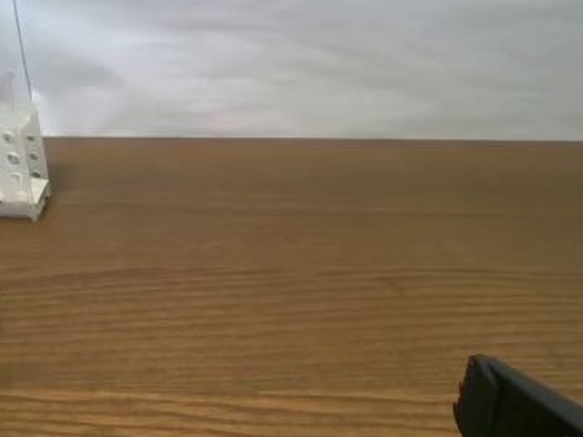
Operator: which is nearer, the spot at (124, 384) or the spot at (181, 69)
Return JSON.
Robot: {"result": "spot at (124, 384)"}
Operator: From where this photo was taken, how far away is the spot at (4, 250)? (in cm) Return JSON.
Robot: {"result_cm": 40.4}
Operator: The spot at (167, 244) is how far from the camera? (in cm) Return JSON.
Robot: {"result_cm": 43.8}
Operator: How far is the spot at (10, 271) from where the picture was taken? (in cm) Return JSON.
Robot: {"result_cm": 38.3}
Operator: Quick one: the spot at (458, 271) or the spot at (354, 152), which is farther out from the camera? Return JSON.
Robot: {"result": "spot at (354, 152)"}
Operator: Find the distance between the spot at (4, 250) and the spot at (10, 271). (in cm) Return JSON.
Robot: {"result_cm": 3.1}
